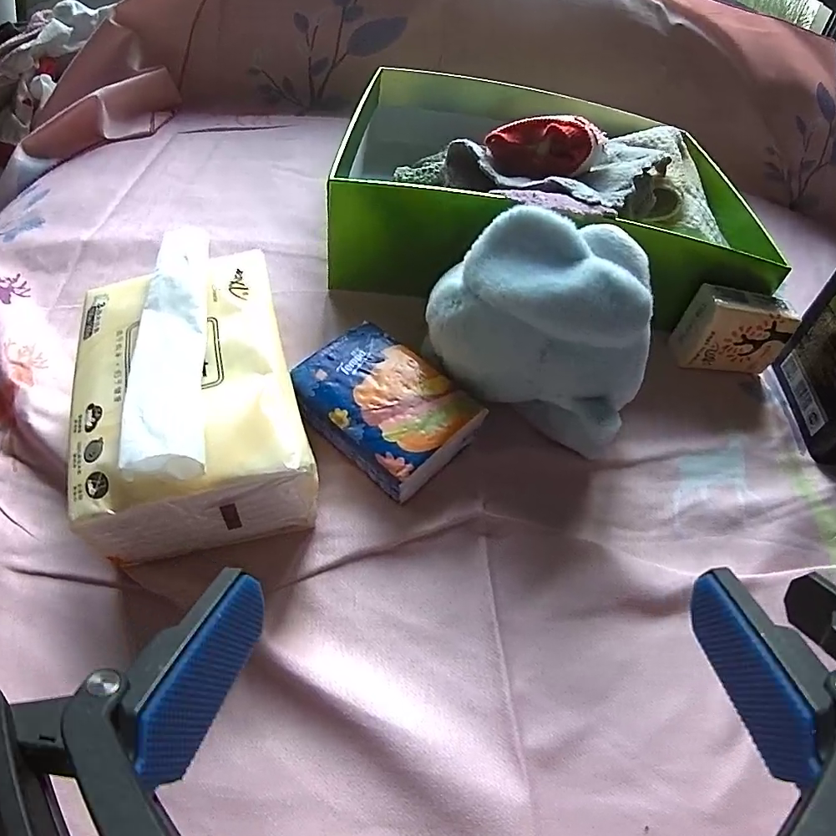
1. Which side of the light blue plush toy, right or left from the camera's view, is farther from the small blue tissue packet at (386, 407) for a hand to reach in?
Right.
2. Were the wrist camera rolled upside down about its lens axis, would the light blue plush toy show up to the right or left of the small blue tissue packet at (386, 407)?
Left.
